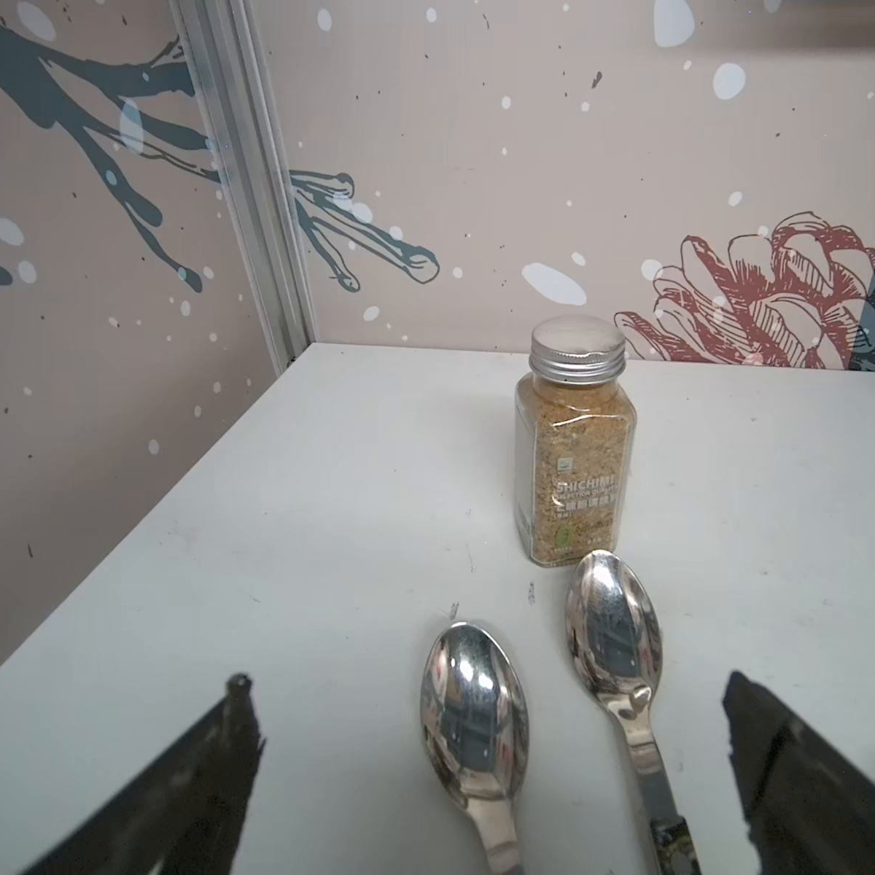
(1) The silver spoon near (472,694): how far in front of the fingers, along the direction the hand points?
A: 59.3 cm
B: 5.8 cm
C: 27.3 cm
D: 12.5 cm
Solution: B
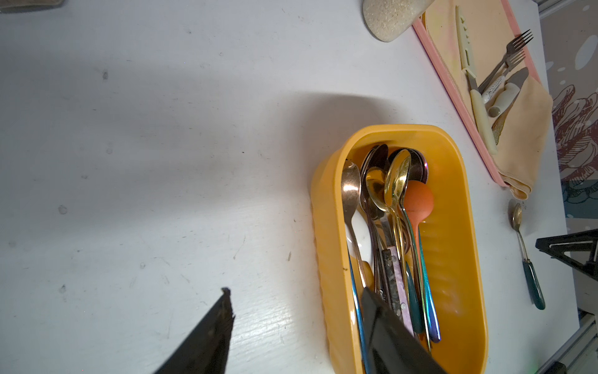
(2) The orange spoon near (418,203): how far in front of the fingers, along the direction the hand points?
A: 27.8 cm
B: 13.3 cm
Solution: B
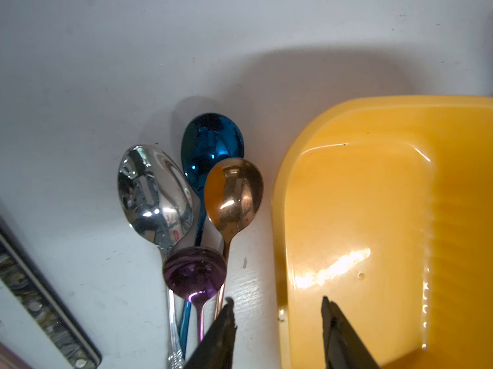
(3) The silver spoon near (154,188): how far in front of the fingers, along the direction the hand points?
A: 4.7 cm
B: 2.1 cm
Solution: A
